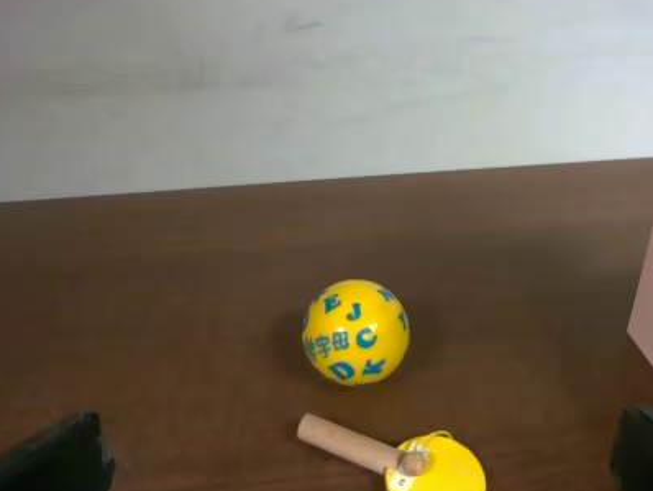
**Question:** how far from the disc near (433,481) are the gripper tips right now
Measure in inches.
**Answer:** 7.5 inches

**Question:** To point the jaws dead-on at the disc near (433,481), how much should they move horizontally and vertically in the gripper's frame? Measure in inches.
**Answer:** right: 1.4 inches, down: 5.8 inches

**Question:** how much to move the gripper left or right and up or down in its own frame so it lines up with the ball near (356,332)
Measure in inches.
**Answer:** left: 0.2 inches, down: 4.1 inches

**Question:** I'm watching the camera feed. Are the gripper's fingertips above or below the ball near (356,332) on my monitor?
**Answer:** below

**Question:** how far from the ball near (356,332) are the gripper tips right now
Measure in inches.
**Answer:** 8.1 inches

